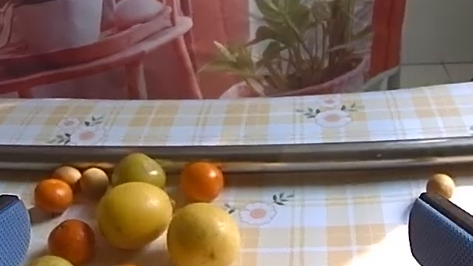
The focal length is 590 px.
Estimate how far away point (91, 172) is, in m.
0.533
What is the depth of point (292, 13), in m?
1.078
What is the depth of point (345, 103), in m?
0.649
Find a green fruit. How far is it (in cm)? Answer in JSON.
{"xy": [135, 169], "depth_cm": 50.5}
